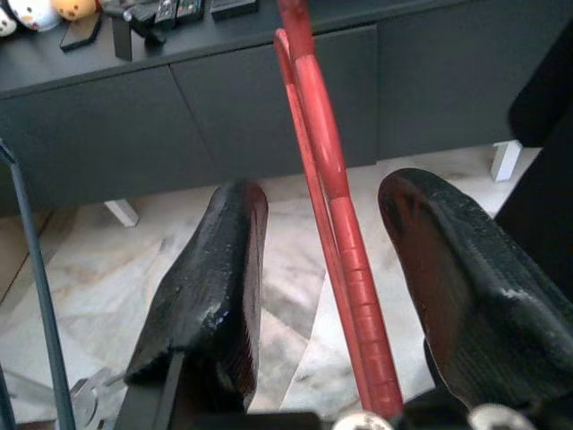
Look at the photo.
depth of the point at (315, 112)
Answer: I'd estimate 10.0 centimeters.
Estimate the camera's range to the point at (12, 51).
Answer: That's 85.6 centimeters.
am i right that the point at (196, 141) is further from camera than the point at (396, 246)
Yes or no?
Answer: Yes.
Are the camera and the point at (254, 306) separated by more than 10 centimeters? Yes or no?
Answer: No.
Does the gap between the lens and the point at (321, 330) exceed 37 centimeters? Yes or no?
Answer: Yes.
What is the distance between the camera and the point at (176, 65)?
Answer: Depth: 66.5 centimeters.
